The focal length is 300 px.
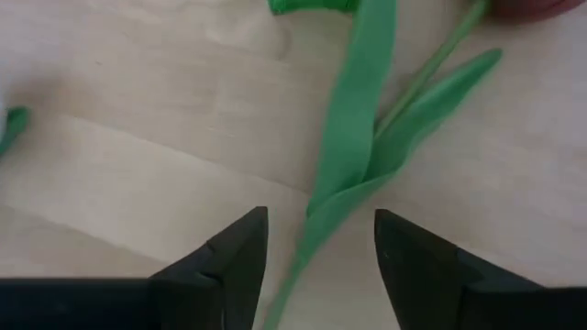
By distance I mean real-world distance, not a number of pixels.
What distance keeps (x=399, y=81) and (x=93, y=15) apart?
133 mm

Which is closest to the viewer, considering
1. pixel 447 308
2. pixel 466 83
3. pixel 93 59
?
pixel 447 308

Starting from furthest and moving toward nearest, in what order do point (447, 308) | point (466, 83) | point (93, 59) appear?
point (93, 59) → point (466, 83) → point (447, 308)

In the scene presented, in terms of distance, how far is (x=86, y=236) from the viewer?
12.9cm

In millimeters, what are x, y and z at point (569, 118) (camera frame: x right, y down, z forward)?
(103, -18, 110)

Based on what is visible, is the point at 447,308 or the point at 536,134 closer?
the point at 447,308

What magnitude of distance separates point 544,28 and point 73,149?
0.197 metres

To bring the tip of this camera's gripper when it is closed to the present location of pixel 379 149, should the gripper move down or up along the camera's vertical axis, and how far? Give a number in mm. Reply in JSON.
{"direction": "up", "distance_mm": 24}

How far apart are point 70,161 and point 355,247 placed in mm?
128

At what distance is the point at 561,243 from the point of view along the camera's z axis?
11.1 cm

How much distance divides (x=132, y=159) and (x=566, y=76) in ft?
0.574

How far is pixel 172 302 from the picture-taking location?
37 millimetres

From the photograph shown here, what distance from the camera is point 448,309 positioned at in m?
0.063

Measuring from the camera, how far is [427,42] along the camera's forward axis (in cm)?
11.4

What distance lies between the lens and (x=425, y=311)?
72 mm

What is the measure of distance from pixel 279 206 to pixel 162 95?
0.068 m

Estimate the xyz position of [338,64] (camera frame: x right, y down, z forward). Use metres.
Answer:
(0.018, -0.040, 0.117)

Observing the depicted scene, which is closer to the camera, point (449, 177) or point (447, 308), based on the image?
point (447, 308)

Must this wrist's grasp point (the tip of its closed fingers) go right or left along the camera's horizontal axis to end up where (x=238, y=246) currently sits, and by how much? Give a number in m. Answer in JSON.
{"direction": "left", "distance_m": 0.024}

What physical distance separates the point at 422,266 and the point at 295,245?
0.187 ft

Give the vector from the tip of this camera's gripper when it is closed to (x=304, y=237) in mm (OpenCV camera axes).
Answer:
(-7, 9, 3)

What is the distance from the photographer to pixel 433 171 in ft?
0.376

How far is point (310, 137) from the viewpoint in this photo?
4.68 inches

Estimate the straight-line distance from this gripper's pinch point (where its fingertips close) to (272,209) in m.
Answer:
0.022

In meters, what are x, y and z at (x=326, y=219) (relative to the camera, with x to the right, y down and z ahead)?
(0.012, 0.020, 0.110)

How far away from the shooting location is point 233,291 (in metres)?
0.063

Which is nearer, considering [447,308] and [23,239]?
[447,308]
